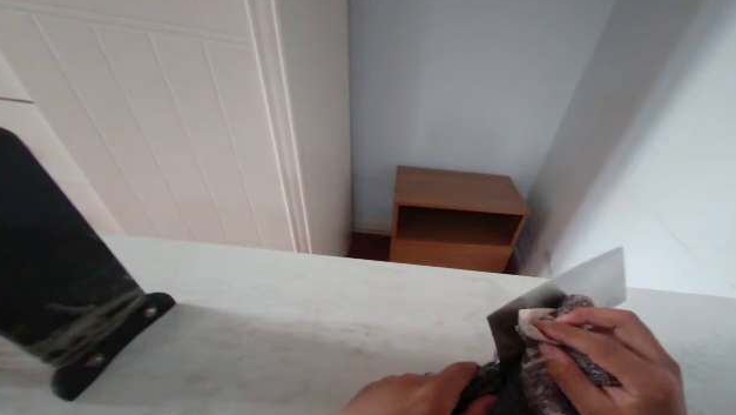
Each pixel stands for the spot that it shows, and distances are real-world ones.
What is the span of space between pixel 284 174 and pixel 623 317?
2.804ft

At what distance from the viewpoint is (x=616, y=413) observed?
162 mm

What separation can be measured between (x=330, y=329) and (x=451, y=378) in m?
0.16

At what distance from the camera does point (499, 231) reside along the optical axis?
50.23 inches

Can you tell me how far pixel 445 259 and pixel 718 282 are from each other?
3.059ft

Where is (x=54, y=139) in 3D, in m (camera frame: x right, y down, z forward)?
(-0.631, -0.166, 1.000)

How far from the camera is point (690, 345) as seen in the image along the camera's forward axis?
0.979 feet

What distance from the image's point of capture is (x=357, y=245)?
2008 mm

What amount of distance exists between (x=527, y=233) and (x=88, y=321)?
1450 millimetres

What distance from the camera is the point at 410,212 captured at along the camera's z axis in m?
1.31

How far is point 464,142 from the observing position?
1567 millimetres

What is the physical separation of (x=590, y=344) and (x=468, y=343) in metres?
0.16

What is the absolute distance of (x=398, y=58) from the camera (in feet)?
5.00

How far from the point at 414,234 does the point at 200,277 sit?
96.8 centimetres

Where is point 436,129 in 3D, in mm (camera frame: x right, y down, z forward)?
(286, -415, 1584)

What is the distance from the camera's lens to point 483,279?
419 millimetres

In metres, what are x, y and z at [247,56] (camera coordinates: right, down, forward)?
(-0.196, -0.341, 0.810)

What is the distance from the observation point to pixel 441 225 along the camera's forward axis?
1.30m
